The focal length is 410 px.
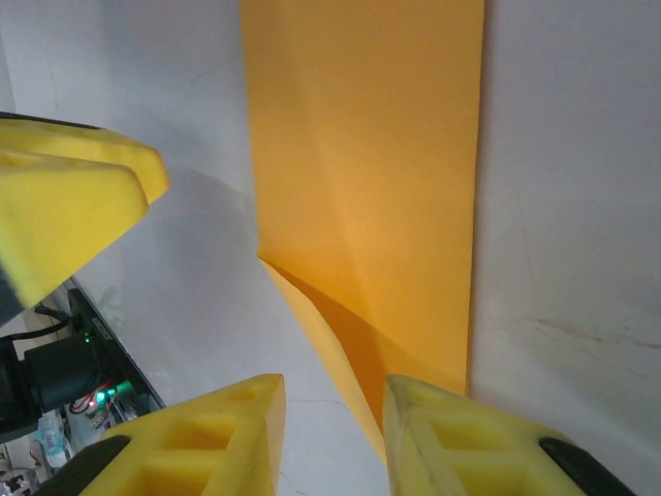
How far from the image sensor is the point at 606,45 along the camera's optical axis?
0.251 ft

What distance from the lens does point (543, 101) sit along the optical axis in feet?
0.282

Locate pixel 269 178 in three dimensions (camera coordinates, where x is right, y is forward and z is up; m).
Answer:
(-0.023, 0.160, 0.028)

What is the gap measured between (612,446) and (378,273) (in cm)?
7.2

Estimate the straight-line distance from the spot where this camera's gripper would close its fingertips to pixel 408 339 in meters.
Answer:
0.041

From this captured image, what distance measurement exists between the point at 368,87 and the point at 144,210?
0.074 m

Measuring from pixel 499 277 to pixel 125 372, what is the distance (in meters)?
0.367

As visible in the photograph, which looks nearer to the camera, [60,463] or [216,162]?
[216,162]

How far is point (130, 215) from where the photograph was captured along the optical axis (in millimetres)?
113

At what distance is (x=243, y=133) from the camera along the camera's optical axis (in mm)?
167

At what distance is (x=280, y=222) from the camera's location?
0.530ft

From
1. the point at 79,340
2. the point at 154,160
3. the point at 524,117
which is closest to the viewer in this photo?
the point at 524,117

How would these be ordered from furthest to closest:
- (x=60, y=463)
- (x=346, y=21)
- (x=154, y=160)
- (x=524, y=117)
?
(x=60, y=463) > (x=154, y=160) > (x=346, y=21) > (x=524, y=117)

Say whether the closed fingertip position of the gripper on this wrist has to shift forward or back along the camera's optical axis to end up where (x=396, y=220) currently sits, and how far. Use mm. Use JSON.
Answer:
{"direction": "forward", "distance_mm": 27}

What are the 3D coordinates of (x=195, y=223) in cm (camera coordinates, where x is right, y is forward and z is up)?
(-7.0, 21.5, 1.3)

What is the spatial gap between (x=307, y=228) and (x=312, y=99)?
0.045 meters

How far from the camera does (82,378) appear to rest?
1.256 ft

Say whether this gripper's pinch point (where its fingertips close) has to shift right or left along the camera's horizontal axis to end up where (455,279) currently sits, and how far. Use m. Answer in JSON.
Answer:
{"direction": "right", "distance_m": 0.033}

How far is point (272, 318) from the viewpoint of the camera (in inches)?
7.17

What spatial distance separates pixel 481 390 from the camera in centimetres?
11.2

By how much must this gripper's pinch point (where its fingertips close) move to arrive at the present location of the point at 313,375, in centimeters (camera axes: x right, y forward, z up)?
(-0.8, 7.5, -1.9)

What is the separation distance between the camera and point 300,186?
0.486 feet

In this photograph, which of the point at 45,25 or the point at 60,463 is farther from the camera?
the point at 60,463

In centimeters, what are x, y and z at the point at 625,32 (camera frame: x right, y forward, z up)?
(5.5, 7.4, 4.0)

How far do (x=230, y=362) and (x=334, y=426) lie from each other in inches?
3.12

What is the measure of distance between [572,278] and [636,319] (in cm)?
1.4

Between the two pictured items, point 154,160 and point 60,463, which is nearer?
point 154,160
